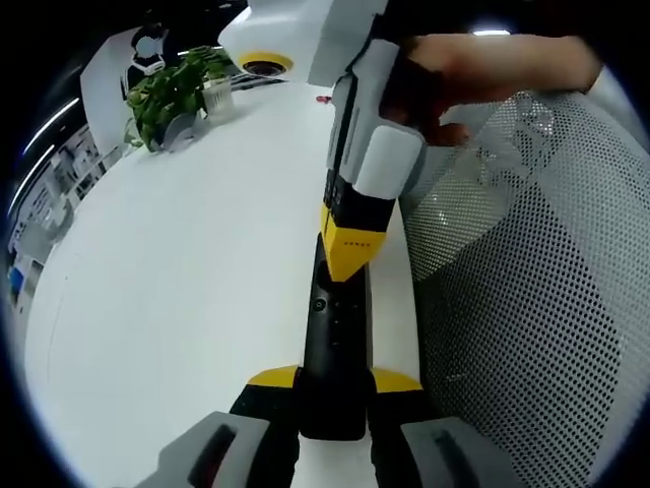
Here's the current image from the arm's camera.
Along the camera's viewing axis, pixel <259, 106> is 551 millimeters out.
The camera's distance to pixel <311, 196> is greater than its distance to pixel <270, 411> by 161 millimeters.
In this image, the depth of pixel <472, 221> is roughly 154 millimeters.
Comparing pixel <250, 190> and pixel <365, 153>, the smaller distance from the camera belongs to pixel <365, 153>.
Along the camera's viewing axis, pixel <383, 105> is 63 millimeters out.
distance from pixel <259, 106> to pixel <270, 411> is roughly 791 millimeters
